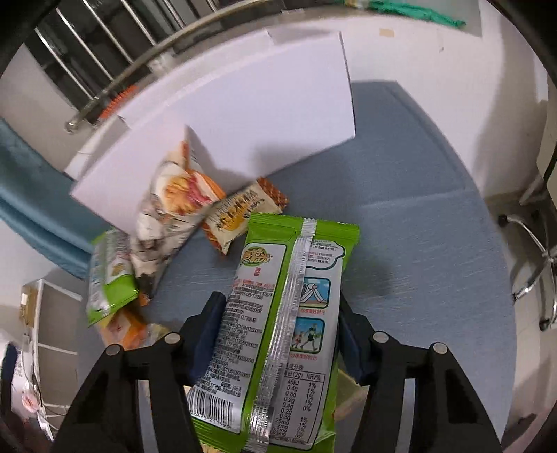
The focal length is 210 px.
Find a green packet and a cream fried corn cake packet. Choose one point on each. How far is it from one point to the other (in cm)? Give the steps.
Green packet: pixel (113, 288), depth: about 17.0 cm
Cream fried corn cake packet: pixel (227, 219), depth: about 18.8 cm
Gap across the image: about 14.0 cm
Depth gap = 18.8 - 17.0 = 1.8 cm
Total distance = sqrt(gap across the image^2 + depth gap^2) = sqrt(14.0^2 + 1.8^2) = 14.1 cm
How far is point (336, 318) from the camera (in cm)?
9.4
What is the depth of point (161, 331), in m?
0.176
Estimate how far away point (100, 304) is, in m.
0.160
